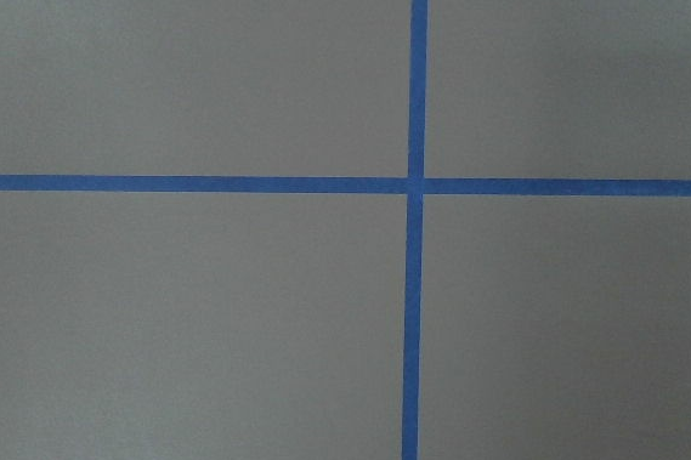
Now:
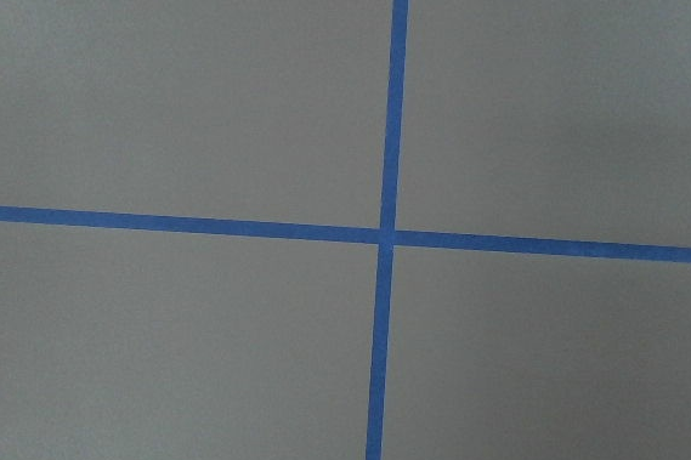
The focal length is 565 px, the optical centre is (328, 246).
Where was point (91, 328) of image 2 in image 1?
[113, 296]
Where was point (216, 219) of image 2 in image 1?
[236, 176]
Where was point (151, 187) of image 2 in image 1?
[165, 146]
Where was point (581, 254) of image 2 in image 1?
[622, 193]
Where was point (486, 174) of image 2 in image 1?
[518, 113]
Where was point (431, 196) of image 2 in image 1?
[461, 140]
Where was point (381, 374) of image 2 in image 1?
[416, 329]
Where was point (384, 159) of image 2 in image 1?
[409, 103]
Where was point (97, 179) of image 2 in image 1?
[109, 140]
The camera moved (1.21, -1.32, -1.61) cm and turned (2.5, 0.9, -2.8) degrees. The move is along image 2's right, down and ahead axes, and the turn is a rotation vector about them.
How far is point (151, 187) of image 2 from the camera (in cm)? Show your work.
Match in image 1: (165, 146)
Lens distortion: small
Corrected for the turn = (165, 146) rotated by (-2.5, -0.9, 2.8) degrees = (161, 163)
Parallax in y = 163 - 187 = -24 px
Pixels from centre = 163 - 246 = -83 px
Depth = (focal length * move down - pixels from centre * move ahead) / parallax = (565 * (-1.32) - (-83) * (-1.61)) / (-24) = (-745.8 - 133.63) / (-24) = -879.43 / (-24) = 36.6 cm
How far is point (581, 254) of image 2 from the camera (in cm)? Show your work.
Match in image 1: (622, 193)
Lens distortion: small
Corrected for the turn = (622, 193) rotated by (-2.5, -0.9, 2.8) degrees = (612, 232)
Parallax in x = 612 - 581 = 31 px
Pixels from centre = 612 - 328 = 284 px
Depth = (focal length * move right - pixels from centre * move ahead) / parallax = (565 * 1.21 - 284 * (-1.61)) / 31 = (683.65 - (-457.24)) / 31 = 1140.89 / 31 = 36.8 cm
